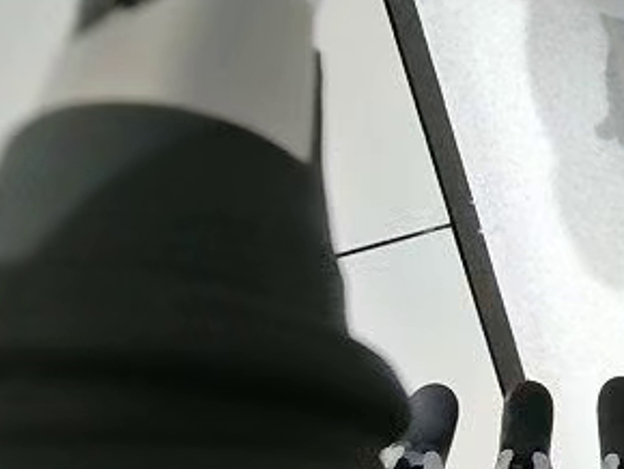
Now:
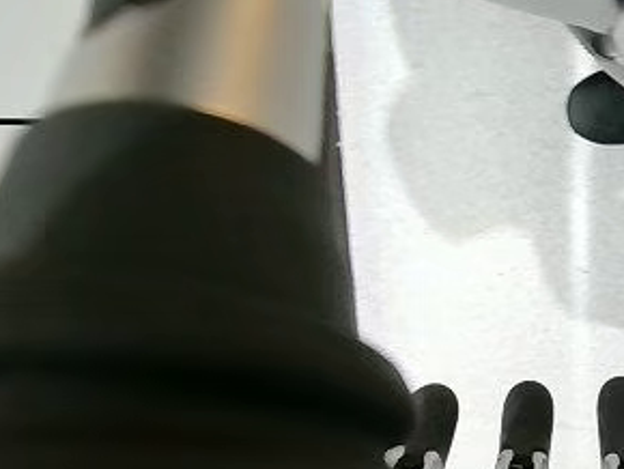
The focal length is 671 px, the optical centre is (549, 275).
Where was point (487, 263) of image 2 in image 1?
out of view
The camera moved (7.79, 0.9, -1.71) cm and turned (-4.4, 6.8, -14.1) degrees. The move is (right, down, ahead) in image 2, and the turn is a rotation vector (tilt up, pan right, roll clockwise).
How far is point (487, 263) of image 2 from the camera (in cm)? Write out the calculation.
Same point in image 1: out of view, so can't triangulate
Estimated depth ≈ 64.5 cm
